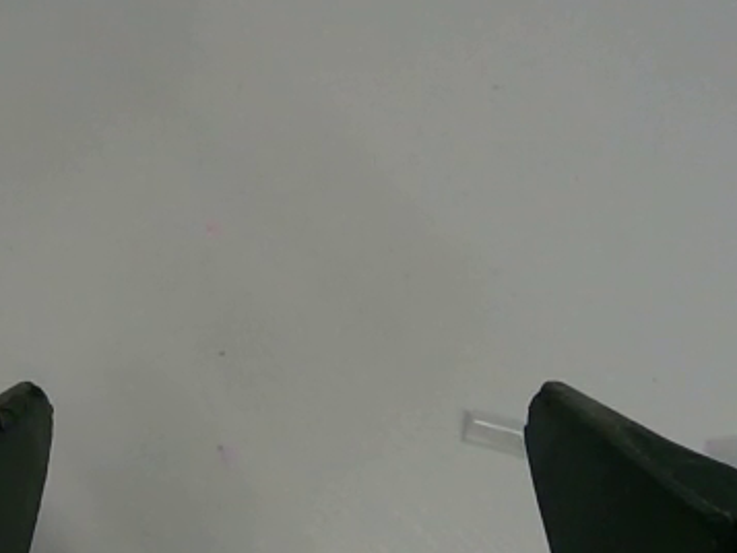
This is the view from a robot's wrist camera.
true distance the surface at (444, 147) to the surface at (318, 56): 8.6 cm
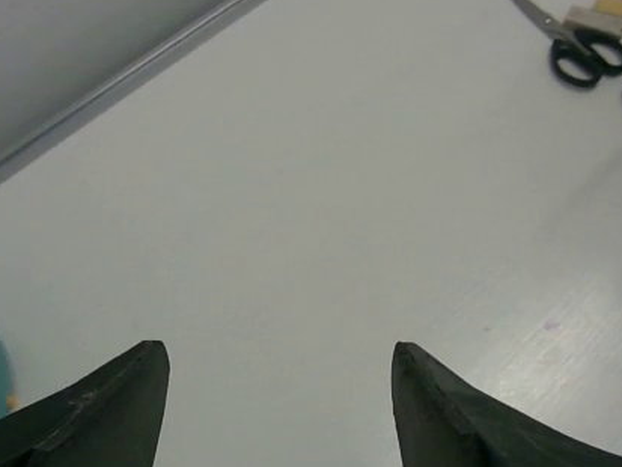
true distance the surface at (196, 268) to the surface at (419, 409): 38.4 cm
